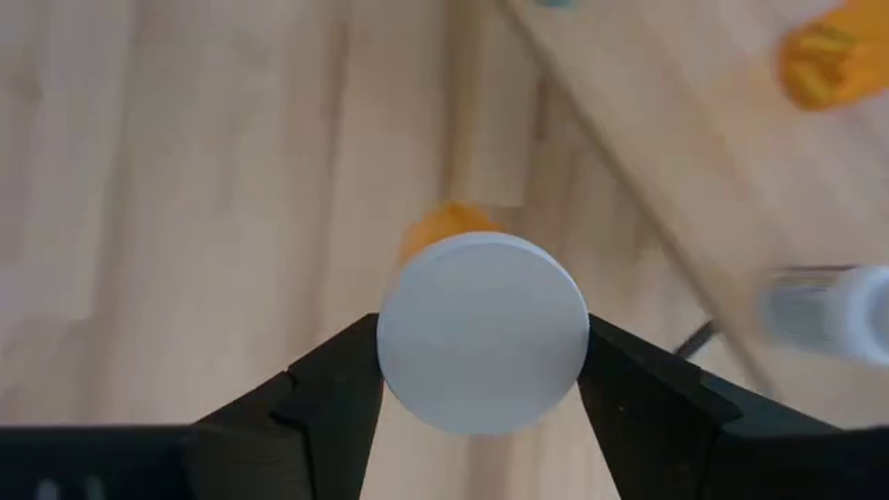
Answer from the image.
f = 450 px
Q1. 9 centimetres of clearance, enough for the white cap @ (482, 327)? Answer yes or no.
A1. Yes.

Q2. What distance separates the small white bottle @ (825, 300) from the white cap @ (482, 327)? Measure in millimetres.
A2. 149 millimetres.

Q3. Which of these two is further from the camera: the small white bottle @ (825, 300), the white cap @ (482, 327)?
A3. The small white bottle.

